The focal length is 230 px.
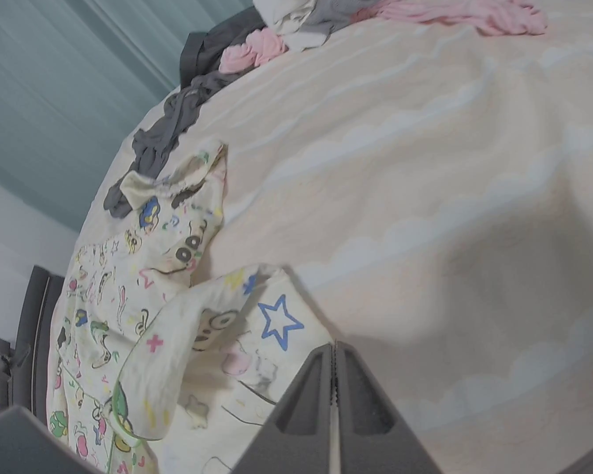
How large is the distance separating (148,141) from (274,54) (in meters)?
0.265

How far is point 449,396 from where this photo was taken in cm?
6.3

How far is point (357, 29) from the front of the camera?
0.243m

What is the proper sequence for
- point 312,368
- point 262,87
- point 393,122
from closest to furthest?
point 312,368 < point 393,122 < point 262,87

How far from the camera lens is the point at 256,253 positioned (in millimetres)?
142

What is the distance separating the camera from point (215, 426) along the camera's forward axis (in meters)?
0.105

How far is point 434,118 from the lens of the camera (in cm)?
11.3

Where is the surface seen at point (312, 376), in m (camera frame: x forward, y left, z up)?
(0.071, -0.004, -0.048)

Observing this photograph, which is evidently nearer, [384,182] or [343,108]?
[384,182]

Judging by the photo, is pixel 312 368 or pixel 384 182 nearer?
pixel 312 368

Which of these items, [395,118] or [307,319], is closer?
[307,319]

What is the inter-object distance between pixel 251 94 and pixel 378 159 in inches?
10.07

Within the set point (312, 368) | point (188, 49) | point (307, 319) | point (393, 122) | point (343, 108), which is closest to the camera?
point (312, 368)

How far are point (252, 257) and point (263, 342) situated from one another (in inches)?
2.05

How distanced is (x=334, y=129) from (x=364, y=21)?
270mm

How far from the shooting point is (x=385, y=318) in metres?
0.089

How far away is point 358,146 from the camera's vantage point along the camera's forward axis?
135 mm

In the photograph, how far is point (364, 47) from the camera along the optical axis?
0.670 feet

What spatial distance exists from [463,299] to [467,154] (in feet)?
0.247

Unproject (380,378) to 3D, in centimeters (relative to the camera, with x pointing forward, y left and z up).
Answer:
(8.0, -3.2, -5.8)

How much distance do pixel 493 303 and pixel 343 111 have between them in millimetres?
159

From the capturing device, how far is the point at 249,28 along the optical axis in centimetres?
33.2

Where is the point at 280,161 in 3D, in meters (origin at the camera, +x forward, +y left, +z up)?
(0.167, 0.013, 0.057)
